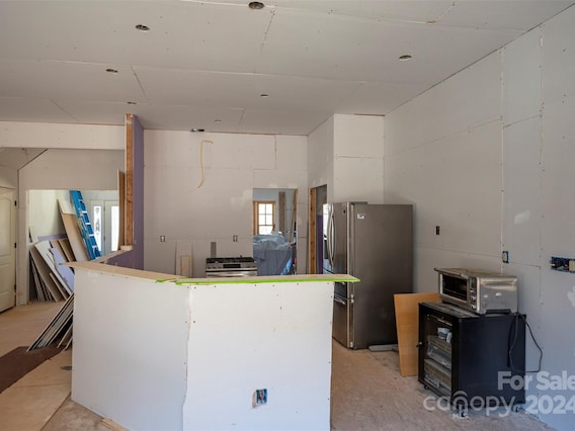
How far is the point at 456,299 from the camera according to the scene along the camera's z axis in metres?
3.21

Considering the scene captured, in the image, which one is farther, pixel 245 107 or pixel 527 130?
pixel 245 107

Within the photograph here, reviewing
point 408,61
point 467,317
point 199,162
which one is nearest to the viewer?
point 467,317

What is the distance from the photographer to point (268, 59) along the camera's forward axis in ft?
11.3

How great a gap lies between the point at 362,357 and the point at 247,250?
2.80m

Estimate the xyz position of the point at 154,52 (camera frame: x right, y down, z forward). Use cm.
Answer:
(-114, -139, 327)

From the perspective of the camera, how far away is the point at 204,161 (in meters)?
6.26

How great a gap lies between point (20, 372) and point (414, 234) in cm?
436

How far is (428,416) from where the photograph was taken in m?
2.95

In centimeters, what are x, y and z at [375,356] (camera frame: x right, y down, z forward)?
(95, 153, 421)

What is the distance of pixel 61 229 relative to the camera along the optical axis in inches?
306

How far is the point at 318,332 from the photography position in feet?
8.34

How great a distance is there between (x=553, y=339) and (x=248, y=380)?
2165 mm

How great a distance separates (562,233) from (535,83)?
1.14 meters

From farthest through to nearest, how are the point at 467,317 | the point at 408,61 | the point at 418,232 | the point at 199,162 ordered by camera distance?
the point at 199,162 → the point at 418,232 → the point at 408,61 → the point at 467,317

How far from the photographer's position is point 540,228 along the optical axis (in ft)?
9.45

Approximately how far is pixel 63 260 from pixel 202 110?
4430 millimetres

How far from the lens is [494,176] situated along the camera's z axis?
130 inches

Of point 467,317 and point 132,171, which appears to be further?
point 132,171

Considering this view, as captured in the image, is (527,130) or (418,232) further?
(418,232)

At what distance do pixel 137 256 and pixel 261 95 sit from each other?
2.88 m

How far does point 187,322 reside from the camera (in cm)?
236

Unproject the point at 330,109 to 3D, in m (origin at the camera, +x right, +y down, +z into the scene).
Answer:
(0.55, -1.37, 5.00)
